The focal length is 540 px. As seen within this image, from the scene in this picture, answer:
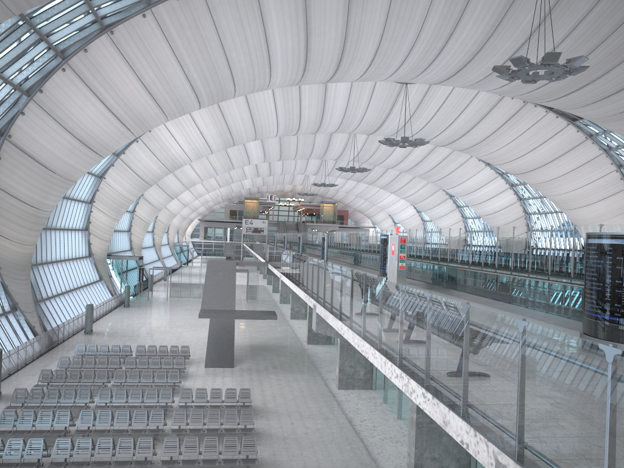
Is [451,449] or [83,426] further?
[83,426]

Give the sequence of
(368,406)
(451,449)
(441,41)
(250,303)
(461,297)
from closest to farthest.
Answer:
(451,449), (461,297), (368,406), (441,41), (250,303)

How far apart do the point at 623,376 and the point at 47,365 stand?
89.4 ft

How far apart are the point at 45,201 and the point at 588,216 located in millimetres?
47945

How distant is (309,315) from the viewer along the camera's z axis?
33832 mm

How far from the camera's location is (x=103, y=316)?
4071 cm

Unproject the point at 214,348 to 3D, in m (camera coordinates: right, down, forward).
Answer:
(-5.08, 5.97, 28.23)

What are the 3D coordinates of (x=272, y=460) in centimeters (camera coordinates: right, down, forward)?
(-117, 666, 1589)

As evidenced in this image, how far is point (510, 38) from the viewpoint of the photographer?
1132 inches

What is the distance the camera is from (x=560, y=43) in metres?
28.9

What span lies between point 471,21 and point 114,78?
17.9 metres

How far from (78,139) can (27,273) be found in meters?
8.25

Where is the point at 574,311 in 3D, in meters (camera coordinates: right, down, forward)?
(5.29, 1.56, 10.87)

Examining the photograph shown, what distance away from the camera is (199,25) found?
24.8 m

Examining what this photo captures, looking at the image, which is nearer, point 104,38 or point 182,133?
point 104,38

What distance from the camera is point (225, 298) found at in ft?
89.9

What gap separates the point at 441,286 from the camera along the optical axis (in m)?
17.6

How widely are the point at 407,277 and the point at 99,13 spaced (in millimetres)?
16399

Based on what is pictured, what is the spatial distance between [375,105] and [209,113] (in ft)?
45.5

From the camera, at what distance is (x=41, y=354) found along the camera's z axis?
2782 cm

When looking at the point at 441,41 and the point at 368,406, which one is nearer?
the point at 368,406

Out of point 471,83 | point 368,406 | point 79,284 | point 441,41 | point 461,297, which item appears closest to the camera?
point 461,297

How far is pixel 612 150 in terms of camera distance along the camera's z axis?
46401 millimetres
